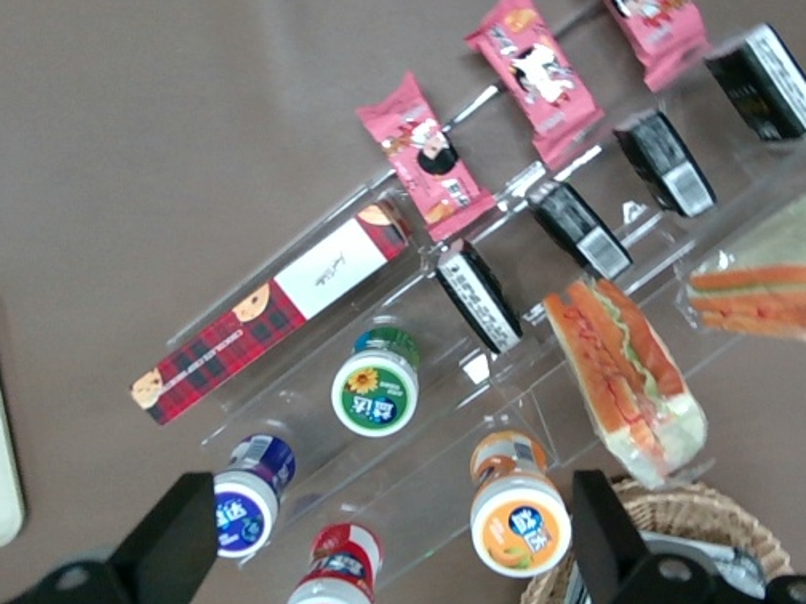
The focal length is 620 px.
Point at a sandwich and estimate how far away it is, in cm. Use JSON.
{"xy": [646, 416], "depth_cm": 30.8}
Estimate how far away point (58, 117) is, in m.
0.54
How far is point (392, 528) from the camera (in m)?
0.58
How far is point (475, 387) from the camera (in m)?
0.56
